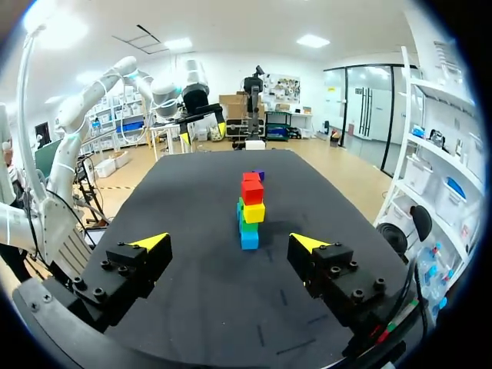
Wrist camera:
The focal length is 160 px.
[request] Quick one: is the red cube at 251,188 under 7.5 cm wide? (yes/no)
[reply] Yes.
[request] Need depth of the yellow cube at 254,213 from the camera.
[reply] Roughly 26.2 cm.
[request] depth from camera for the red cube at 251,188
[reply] Roughly 25.7 cm.
